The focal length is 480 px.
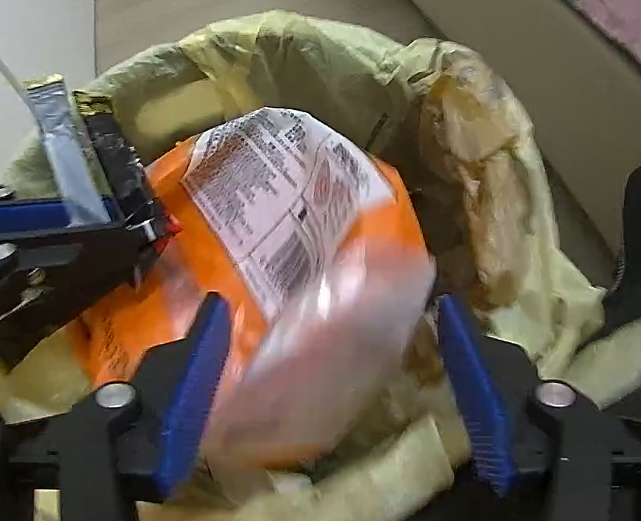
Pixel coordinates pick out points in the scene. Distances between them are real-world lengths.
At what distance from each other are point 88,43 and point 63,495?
3.814ft

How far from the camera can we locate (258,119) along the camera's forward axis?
189 millimetres

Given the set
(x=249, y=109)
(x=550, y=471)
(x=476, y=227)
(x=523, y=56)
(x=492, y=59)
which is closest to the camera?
(x=550, y=471)

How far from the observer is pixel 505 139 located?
147 mm

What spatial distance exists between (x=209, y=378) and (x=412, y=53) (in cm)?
14.1

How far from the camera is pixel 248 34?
0.643ft

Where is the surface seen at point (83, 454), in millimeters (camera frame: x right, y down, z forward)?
(-37, 32, 65)

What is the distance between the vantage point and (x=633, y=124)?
1.386 feet

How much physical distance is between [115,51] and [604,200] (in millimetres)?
1059

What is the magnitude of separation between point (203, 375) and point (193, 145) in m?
0.125

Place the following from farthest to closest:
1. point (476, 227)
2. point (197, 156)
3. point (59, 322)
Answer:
point (197, 156)
point (59, 322)
point (476, 227)

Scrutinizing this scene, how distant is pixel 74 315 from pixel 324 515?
0.120 meters

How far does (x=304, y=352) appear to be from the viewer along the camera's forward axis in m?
0.127

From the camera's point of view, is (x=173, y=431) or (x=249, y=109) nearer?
(x=173, y=431)

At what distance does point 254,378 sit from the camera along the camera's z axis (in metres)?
0.128

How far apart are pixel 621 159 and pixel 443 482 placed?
1.668 feet

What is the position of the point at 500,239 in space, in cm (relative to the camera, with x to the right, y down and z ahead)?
(5.3, -0.5, 13.5)

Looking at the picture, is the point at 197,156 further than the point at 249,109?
No

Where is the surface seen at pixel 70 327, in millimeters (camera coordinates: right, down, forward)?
(-99, 30, 172)

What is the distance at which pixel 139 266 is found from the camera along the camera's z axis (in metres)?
0.174

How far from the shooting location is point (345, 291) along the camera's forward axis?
0.128m

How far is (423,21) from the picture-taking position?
84.6 centimetres

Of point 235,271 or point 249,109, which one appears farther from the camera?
point 249,109
